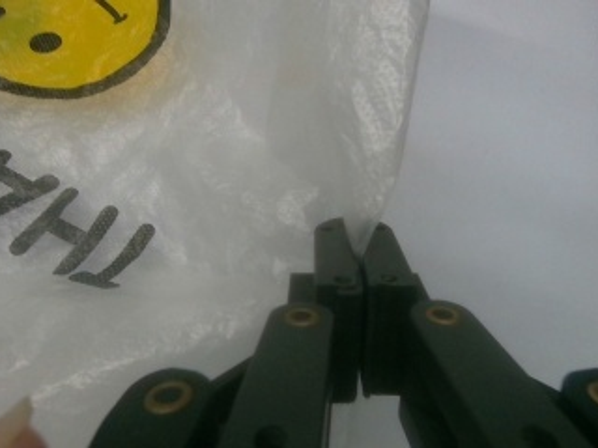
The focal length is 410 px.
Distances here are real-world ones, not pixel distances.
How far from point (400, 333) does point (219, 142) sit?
121 mm

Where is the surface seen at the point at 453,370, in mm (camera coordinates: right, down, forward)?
(22, 21, 57)

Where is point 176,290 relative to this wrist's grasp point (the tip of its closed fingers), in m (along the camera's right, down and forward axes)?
(-0.053, 0.015, 0.024)

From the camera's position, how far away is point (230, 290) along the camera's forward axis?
13.8cm

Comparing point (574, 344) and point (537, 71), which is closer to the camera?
point (574, 344)

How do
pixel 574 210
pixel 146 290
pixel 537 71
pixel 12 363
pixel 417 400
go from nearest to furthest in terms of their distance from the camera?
pixel 417 400
pixel 12 363
pixel 146 290
pixel 574 210
pixel 537 71

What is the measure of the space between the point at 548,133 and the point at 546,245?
0.059 m

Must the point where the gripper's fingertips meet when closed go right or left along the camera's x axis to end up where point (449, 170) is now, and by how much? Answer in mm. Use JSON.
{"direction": "right", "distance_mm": 50}

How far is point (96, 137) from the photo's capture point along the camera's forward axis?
16.8 cm

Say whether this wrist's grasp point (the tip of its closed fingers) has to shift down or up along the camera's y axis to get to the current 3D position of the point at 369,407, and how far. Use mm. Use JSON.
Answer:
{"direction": "down", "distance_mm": 41}

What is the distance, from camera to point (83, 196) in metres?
0.149

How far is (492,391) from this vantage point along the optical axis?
5.3 centimetres

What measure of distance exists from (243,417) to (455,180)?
14.0 cm

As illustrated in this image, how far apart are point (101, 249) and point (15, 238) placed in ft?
0.092

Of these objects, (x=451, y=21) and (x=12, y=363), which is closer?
(x=12, y=363)

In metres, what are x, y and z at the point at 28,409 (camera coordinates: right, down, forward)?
(-0.069, 0.047, 0.105)

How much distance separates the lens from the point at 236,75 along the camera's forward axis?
0.186 meters

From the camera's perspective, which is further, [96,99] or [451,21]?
[451,21]

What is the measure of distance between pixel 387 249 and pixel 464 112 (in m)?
0.119

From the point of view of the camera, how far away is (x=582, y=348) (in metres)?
0.134

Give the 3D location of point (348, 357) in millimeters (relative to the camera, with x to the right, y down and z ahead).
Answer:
(10, 26, 79)

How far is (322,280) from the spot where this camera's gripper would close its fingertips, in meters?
0.032

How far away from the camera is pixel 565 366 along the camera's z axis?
5.15 inches

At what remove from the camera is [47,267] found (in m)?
0.135

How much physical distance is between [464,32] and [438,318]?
0.193 meters

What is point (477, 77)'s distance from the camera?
0.194 meters

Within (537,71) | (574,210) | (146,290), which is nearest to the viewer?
(146,290)
